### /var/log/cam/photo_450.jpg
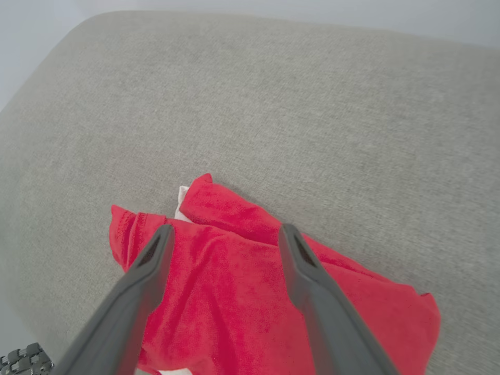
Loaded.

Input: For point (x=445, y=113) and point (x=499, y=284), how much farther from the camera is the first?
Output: Something like 59 mm.
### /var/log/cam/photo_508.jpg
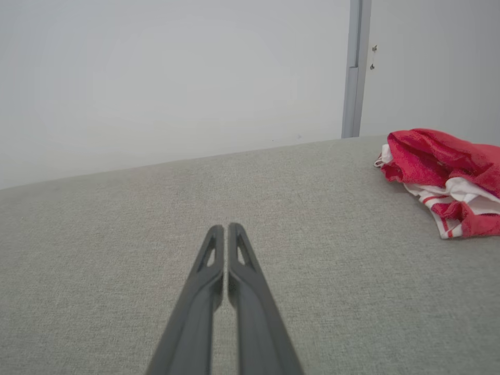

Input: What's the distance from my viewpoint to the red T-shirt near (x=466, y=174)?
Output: That's 264 mm.
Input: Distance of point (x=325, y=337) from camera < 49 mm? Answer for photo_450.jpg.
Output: no
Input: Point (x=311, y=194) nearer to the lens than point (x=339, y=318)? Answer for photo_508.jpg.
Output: no
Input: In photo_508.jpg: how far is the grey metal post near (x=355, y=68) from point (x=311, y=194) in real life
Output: Approximately 475 mm.
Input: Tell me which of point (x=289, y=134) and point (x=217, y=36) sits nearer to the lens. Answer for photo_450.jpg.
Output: The nearer one is point (x=289, y=134).
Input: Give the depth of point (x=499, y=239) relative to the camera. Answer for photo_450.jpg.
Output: 191 mm, roughly.
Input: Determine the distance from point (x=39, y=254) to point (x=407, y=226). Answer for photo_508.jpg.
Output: Just about 395 mm.
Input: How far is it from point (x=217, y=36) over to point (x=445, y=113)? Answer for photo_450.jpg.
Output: Just about 286 mm.
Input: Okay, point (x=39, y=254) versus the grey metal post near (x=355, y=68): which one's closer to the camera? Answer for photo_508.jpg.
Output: Point (x=39, y=254) is the nearer one.
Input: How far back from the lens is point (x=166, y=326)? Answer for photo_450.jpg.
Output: Somewhere near 158 mm.
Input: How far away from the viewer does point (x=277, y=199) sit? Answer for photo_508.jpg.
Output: It's 315 mm away.
